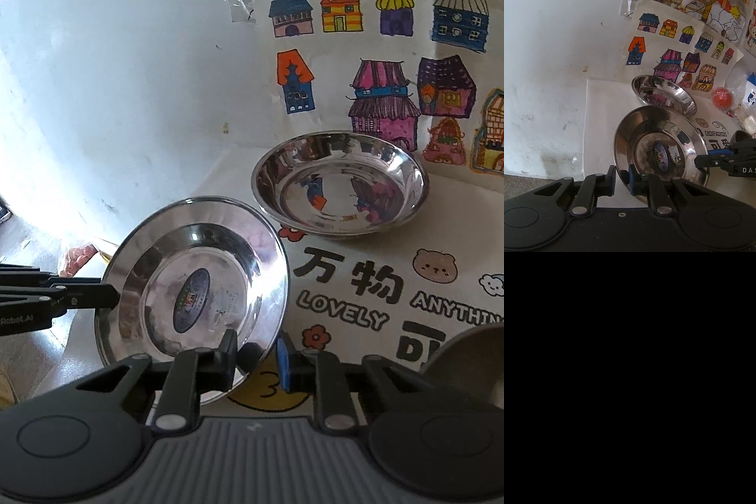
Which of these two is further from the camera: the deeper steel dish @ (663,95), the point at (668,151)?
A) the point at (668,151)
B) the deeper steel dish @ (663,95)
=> B
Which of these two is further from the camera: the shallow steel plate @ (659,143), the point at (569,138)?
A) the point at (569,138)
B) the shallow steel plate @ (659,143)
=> A
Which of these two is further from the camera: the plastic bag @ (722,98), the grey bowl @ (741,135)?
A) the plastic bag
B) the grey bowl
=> A
